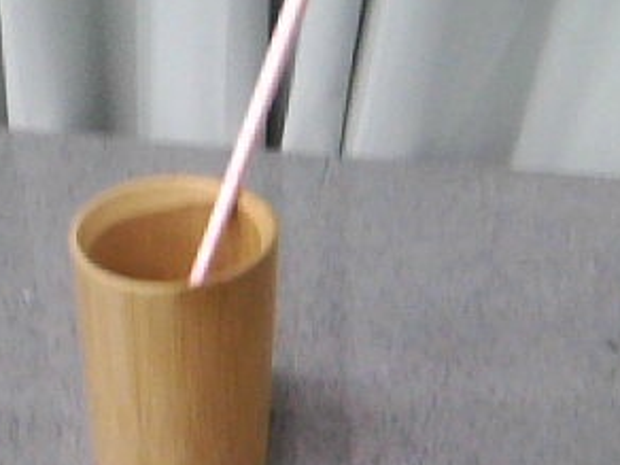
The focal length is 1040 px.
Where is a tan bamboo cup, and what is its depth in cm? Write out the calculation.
Position in the image: (177, 353)
Edge pixels: (83, 352), (270, 352)
Size in the image = 270 - 83 = 187 px
Real size ~ 7.4 cm
Depth = focal length * real size / size in the image = 1040 * 7.4 / 187 = 41.2 cm
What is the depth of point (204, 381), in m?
0.397
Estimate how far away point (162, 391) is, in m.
0.399
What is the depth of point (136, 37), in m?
0.725
